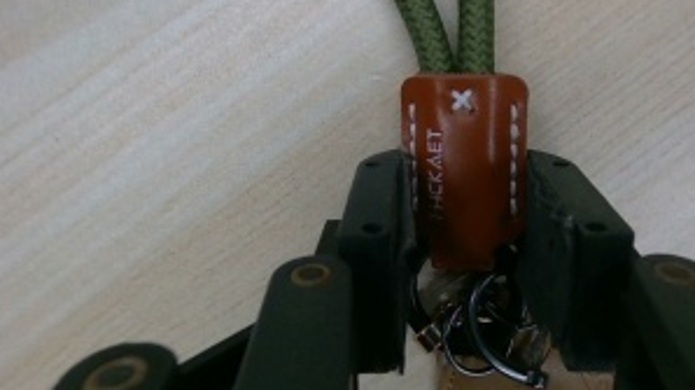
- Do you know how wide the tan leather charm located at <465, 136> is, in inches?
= 0.8
